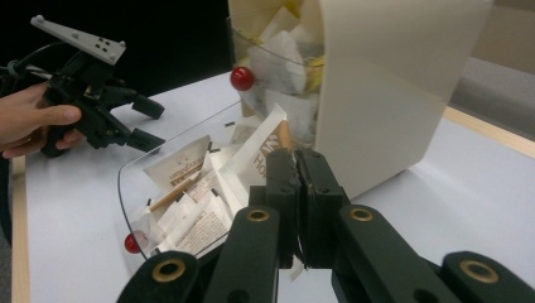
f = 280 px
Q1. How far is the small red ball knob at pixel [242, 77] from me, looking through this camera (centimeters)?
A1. ~19.2 cm

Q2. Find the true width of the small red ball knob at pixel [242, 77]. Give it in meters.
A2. ~0.016 m

